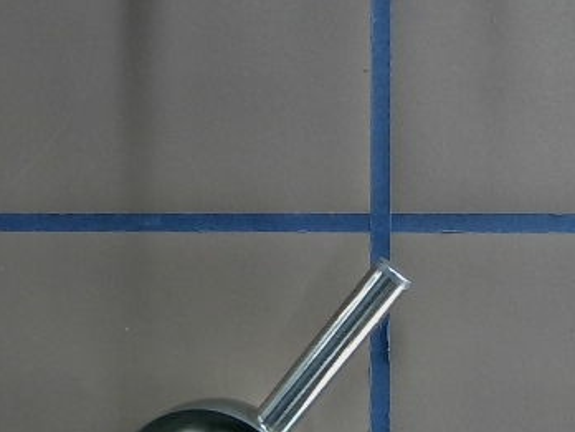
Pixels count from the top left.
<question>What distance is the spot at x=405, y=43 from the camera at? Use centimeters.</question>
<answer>40.1 centimeters</answer>
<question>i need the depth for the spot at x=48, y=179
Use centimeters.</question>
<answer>41.4 centimeters</answer>
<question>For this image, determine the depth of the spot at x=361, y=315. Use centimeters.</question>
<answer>34.2 centimeters</answer>
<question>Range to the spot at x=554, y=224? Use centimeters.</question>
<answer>39.1 centimeters</answer>
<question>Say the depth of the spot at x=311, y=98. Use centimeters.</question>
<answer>40.4 centimeters</answer>
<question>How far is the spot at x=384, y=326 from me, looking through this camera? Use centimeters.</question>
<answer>39.6 centimeters</answer>
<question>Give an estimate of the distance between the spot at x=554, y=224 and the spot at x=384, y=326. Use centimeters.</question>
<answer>10.1 centimeters</answer>
